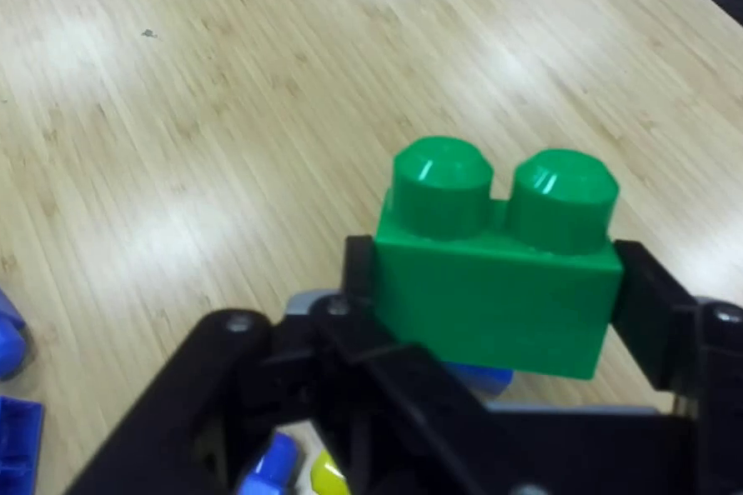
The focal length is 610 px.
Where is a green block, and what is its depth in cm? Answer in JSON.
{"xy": [497, 271], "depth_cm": 15.1}
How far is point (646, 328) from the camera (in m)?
0.142
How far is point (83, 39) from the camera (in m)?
0.421
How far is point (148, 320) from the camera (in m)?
0.329
